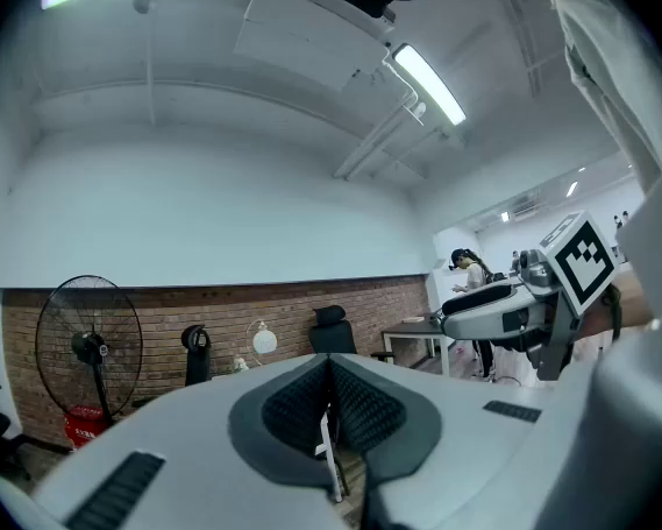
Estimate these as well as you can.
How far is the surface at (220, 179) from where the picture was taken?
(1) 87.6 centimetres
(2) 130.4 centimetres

(2)

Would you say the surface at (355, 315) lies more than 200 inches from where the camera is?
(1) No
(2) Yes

(1)

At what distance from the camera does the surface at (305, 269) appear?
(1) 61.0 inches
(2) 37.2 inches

(1)

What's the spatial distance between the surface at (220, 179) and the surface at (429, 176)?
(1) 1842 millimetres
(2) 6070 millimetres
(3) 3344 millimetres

(3)

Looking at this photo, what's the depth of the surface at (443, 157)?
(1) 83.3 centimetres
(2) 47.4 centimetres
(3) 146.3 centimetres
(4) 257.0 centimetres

(4)

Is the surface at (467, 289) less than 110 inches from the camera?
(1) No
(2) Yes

(2)

